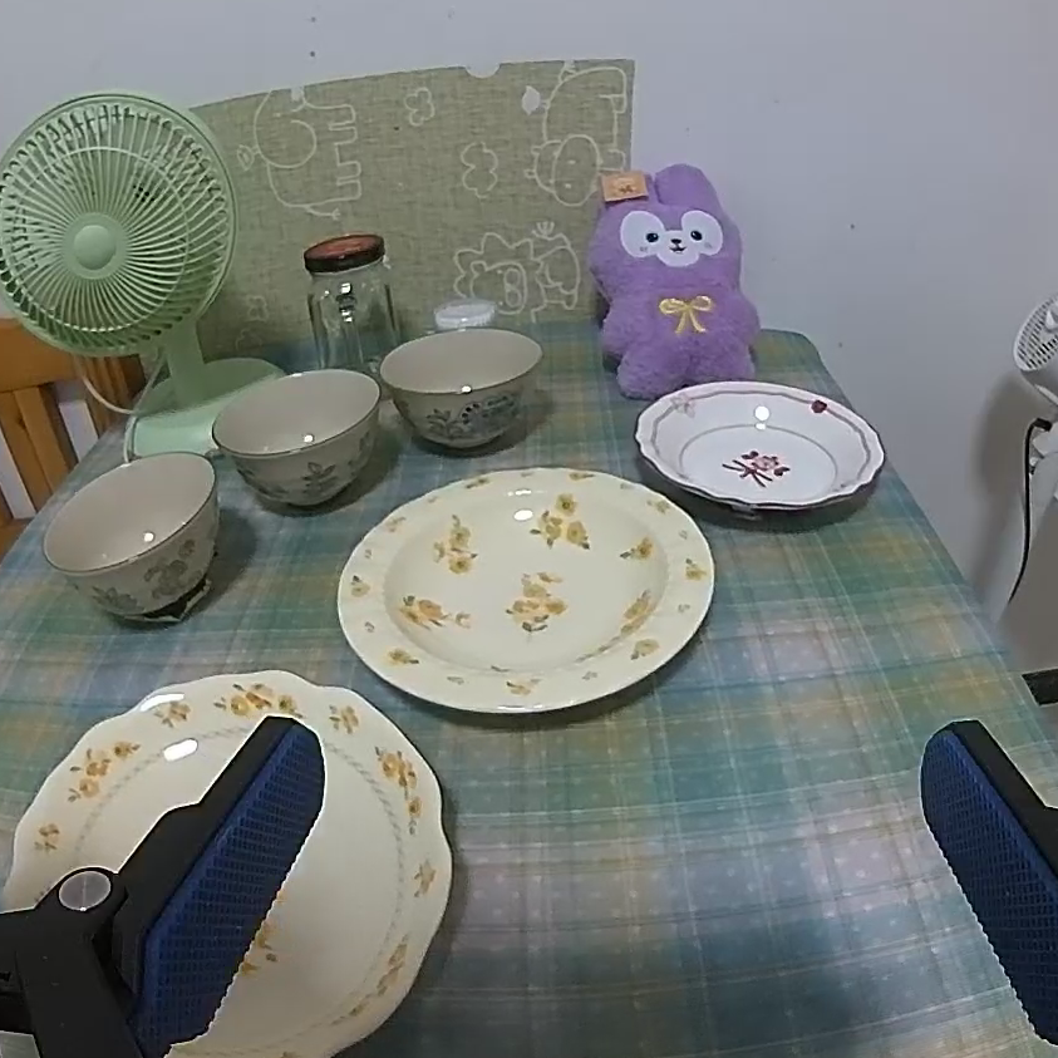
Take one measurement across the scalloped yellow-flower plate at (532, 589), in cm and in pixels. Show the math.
Real size: about 20.4 cm
Edges: (339, 590), (712, 590)
Size in the image = 712 - 339 = 373 px
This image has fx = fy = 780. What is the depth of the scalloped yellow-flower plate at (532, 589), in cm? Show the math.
Distance = focal length * real size / size in the image = 780 * 20.4 / 373 = 42.7 cm
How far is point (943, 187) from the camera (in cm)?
72.0
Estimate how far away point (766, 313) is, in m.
0.794
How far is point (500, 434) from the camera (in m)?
0.573
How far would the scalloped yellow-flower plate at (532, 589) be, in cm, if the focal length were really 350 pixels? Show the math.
Distance = focal length * real size / size in the image = 350 * 20.4 / 373 = 19.1 cm
